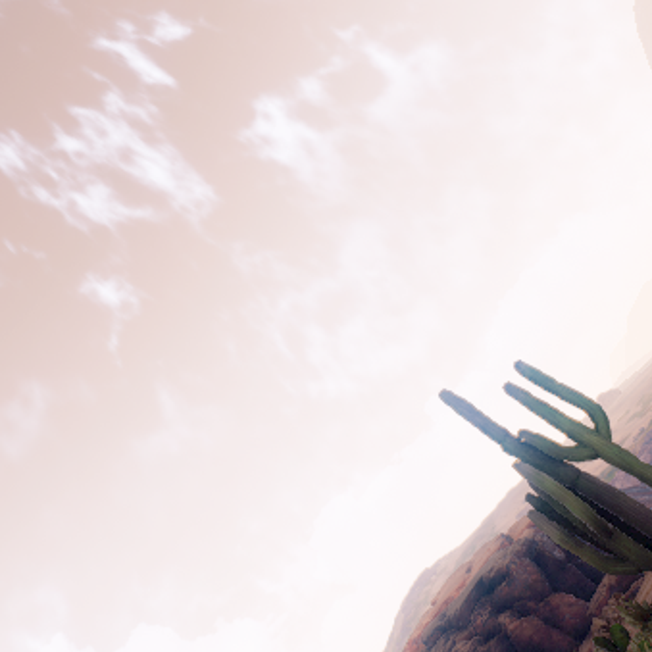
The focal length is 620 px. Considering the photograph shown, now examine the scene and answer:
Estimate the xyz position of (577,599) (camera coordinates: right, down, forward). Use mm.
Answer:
(6915, 7185, 18249)

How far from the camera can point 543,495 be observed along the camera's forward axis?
879cm

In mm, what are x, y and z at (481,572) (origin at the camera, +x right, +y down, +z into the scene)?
(5012, 7556, 21162)

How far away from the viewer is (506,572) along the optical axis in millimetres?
19564

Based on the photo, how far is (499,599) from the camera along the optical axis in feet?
64.2

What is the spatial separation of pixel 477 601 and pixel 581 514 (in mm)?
13563

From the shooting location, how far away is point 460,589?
23808 millimetres

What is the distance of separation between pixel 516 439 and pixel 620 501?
1.55 m

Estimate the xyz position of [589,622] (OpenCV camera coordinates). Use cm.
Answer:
(686, 741, 1740)

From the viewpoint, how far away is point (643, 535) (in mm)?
8953

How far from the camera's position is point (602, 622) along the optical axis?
46.8 ft

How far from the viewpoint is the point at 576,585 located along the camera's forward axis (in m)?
19.3

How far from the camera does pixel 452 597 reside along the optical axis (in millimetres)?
23726

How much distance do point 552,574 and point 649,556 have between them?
1223 centimetres

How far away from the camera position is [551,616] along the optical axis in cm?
1817
